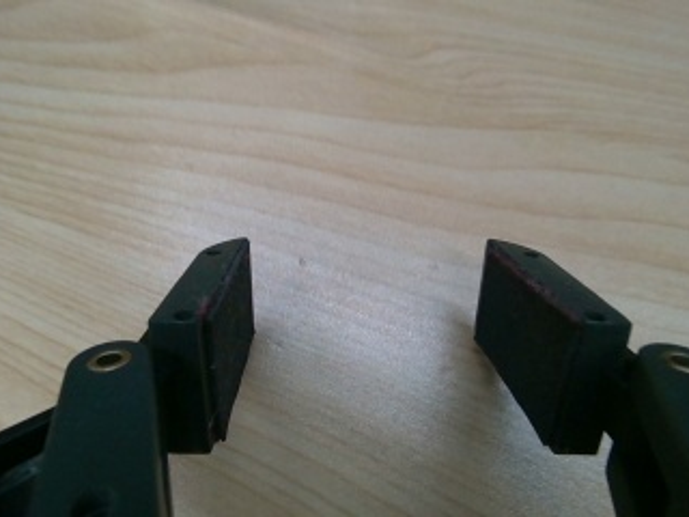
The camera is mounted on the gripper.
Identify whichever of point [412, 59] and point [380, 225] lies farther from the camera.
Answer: Point [412, 59].
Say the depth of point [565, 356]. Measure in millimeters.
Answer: About 71 mm.
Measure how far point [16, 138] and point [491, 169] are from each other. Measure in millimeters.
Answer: About 148 mm.
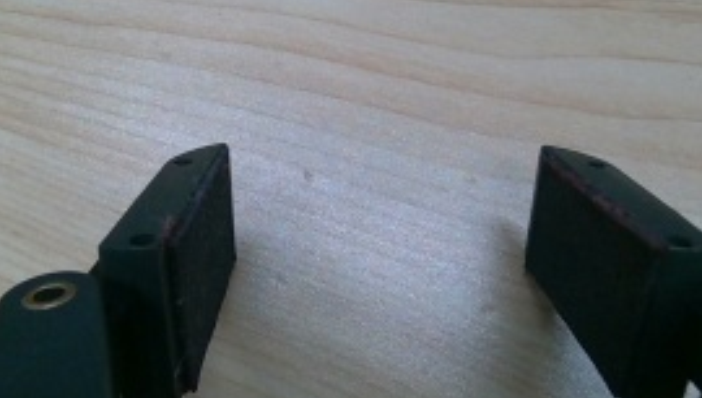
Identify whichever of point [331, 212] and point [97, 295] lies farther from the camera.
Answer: Point [331, 212].
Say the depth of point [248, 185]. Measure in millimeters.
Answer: About 119 mm.
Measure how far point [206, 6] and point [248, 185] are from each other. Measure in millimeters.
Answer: About 52 mm.
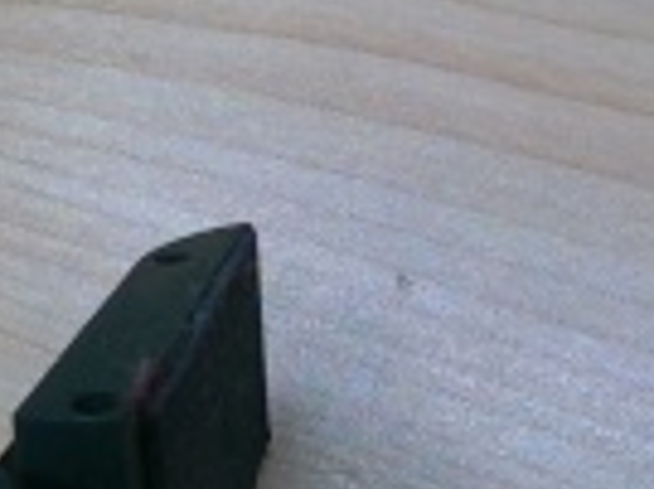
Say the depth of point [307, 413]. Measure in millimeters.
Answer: About 114 mm.
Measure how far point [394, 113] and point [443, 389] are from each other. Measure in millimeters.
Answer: About 37 mm.
